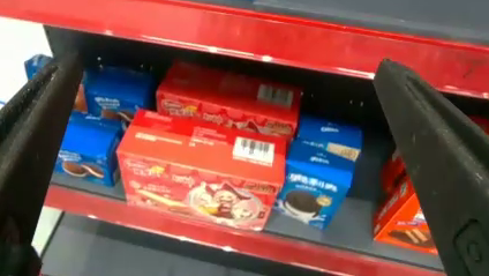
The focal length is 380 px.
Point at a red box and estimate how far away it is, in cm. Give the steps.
Location: (202, 169)
Opposite edges: (118, 153), (280, 187)
Size in the image = √((280 - 118)² + (187 - 153)²) = 166 px
Actual size ≈ 23.0 cm
Distance from the camera = focal length · actual size / size in the image = 380 · 23.0 / 166 = 52.7 cm
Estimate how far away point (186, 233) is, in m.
0.62
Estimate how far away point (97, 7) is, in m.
0.35
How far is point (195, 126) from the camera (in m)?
0.56
